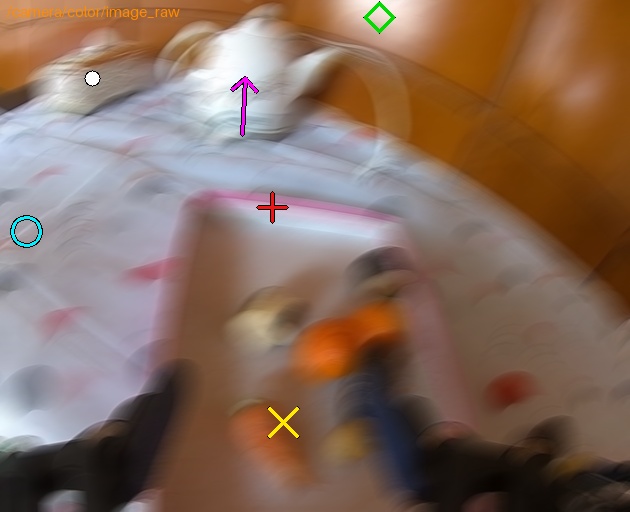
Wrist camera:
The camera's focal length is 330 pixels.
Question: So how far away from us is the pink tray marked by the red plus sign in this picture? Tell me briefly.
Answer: 28.5cm or so.

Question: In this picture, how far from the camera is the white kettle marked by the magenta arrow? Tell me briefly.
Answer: The camera is 35.8cm from the white kettle marked by the magenta arrow.

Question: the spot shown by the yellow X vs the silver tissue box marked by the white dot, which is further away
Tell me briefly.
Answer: It's the silver tissue box marked by the white dot.

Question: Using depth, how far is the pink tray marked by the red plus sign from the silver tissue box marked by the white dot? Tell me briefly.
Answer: Estimated: 39.1cm.

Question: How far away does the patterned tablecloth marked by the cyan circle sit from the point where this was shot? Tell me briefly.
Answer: I'd say 20.7cm.

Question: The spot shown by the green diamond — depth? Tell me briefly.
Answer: Depth: 39.3cm.

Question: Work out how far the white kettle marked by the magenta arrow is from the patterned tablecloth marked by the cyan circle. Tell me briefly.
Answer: The distance is about 30.5cm.

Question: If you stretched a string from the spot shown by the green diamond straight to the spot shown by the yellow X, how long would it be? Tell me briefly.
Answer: Roughly 52.9cm in a straight line.

